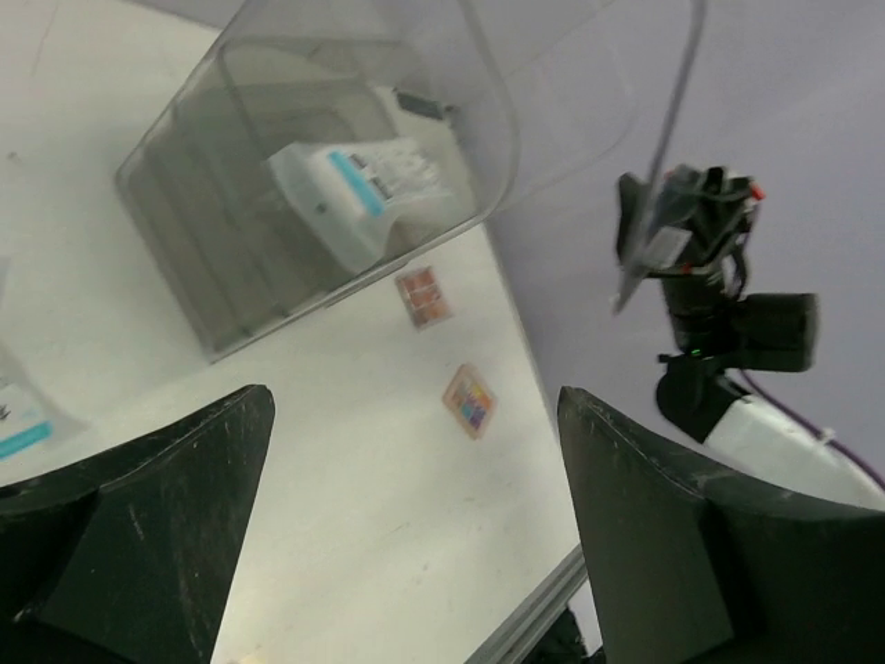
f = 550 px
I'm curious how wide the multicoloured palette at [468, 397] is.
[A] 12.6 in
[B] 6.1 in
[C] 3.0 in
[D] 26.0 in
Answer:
[C]
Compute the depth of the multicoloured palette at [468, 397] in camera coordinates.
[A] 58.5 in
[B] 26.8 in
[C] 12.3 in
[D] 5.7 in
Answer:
[B]
